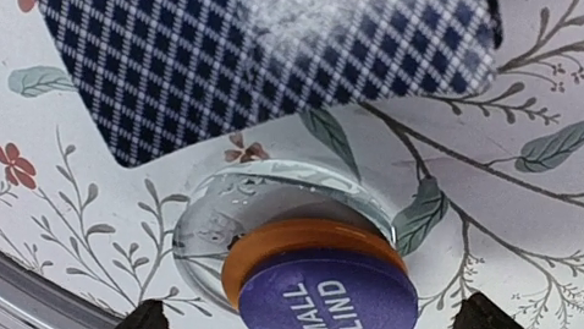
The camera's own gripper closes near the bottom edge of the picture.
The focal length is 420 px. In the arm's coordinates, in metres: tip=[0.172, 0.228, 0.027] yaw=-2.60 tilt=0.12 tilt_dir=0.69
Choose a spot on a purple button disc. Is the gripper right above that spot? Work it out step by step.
Purple button disc: at (320, 303)
Going straight down, the gripper lands at: (314, 312)
Gap right in the image ≈ 0.002 m
Gap up in the image ≈ 0.005 m
Image right, in the arm's axes = (cos(yaw), sin(yaw)) = (cos(-2.60), sin(-2.60)) = (-0.857, -0.516)
Image up, in the arm's axes = (-sin(yaw), cos(yaw)) = (0.516, -0.857)
Move = gap right × image right + gap up × image up = 0.002 × (-0.857, -0.516) + 0.005 × (0.516, -0.857) = (0.001, -0.005) m
Goal = tip + move = (0.172, 0.228) + (0.001, -0.005) = (0.173, 0.223) m
Distance to move = √(0.001² + (-0.005)²) = 0.005 m
Lined up (within 0.02 m)? 0.005 < 0.02, so yes
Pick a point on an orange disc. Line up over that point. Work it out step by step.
Orange disc: at (274, 239)
Going straight down, the gripper lands at: (314, 312)
Gap right in the image ≈ -0.010 m
Gap up in the image ≈ 0.021 m
Image right, in the arm's axes = (cos(yaw), sin(yaw)) = (cos(-2.60), sin(-2.60)) = (-0.857, -0.516)
Image up, in the arm's axes = (-sin(yaw), cos(yaw)) = (0.516, -0.857)
Move = gap right × image right + gap up × image up = -0.010 × (-0.857, -0.516) + 0.021 × (0.516, -0.857) = (0.019, -0.013) m
Goal = tip + move = (0.172, 0.228) + (0.019, -0.013) = (0.191, 0.215) m
Distance to move = √(0.019² + (-0.013)²) = 0.023 m
Lined up before the move (within 0.02 m)? 0.023 ≥ 0.02, so no
